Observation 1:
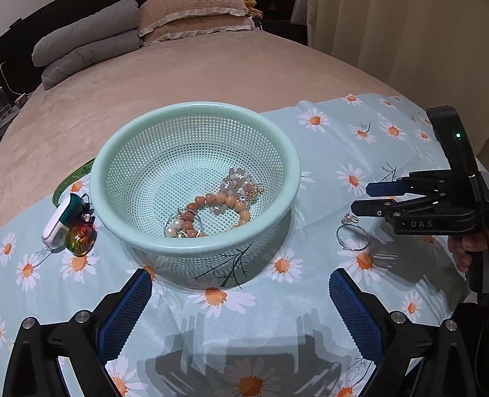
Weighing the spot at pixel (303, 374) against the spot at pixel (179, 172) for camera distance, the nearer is the spot at pixel (303, 374).
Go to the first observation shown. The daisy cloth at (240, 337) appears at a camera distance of 173mm.
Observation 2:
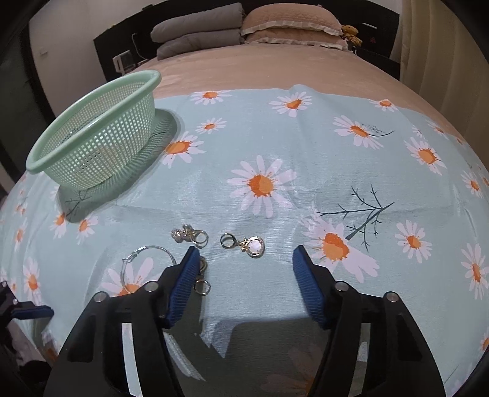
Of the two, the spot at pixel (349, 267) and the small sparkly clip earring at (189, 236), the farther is the small sparkly clip earring at (189, 236).
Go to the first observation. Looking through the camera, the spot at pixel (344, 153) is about 337mm away.
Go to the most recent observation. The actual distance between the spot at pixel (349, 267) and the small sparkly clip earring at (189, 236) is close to 114mm.
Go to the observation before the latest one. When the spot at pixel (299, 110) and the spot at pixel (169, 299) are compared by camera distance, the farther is the spot at pixel (299, 110).
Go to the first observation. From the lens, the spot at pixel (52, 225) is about 203mm away.
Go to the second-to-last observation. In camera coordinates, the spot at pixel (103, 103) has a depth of 454mm.
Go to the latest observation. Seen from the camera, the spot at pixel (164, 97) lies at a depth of 292mm.
